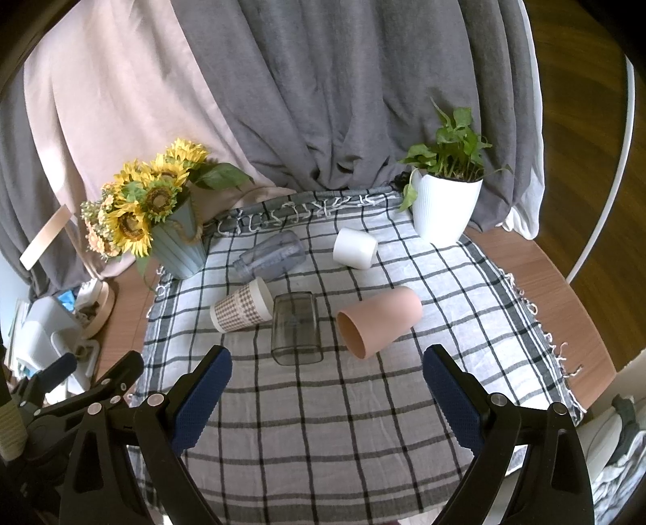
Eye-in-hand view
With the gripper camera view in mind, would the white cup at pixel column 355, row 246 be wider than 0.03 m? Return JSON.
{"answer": true}

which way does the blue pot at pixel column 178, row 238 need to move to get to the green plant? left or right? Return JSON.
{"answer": "right"}

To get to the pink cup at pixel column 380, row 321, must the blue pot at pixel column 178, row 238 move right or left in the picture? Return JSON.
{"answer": "right"}

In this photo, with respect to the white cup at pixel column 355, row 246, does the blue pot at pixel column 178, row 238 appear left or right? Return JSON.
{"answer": "left"}

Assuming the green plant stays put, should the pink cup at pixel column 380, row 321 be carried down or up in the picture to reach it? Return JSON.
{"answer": "up"}

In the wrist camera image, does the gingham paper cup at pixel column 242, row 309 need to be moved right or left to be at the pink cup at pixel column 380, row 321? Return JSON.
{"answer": "right"}

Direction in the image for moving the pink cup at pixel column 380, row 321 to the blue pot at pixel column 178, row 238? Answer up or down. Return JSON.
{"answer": "up"}

